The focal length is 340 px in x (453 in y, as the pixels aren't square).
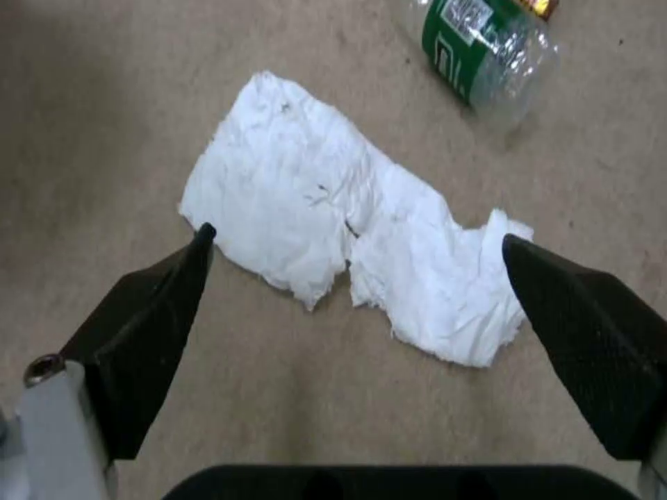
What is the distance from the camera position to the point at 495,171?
0.735ft

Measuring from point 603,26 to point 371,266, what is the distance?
0.265 metres

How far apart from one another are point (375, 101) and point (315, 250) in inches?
3.87

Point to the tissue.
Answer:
(313, 187)

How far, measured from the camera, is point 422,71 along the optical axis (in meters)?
0.248

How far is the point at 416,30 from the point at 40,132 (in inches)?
10.61

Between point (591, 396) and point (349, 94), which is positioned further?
point (349, 94)

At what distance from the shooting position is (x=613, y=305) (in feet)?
0.264

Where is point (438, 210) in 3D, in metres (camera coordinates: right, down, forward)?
(0.062, -0.019, 0.200)

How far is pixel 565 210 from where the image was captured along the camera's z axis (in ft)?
0.716

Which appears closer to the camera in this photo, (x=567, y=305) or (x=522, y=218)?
(x=567, y=305)

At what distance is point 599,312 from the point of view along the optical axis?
0.079 metres

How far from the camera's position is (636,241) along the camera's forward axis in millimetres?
214

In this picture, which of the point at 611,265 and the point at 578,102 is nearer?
the point at 611,265

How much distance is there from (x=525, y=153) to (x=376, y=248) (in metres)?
0.123

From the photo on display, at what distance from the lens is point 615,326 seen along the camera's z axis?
75 mm

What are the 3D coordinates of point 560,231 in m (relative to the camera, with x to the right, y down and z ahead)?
(0.143, -0.010, 0.213)

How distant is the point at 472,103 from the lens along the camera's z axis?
0.233m
